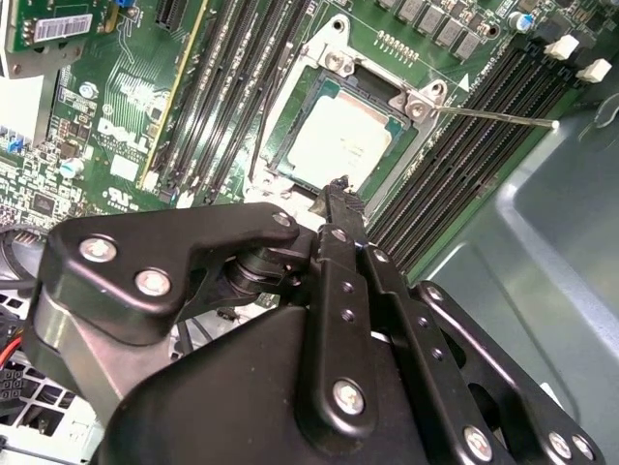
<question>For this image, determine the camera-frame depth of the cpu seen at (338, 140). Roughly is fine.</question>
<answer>190 millimeters</answer>
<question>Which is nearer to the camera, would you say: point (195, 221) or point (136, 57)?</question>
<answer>point (195, 221)</answer>
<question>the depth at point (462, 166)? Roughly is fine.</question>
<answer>204 millimeters</answer>
